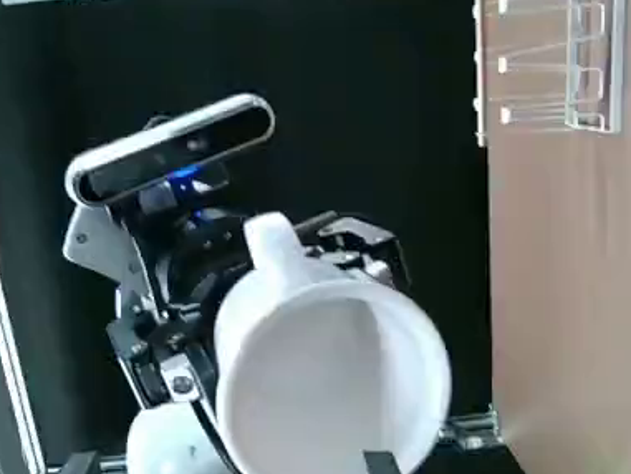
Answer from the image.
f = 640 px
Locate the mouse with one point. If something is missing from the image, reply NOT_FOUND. NOT_FOUND
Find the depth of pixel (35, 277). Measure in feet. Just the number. 4.6
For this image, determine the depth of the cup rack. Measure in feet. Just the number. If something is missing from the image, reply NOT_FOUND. 3.6
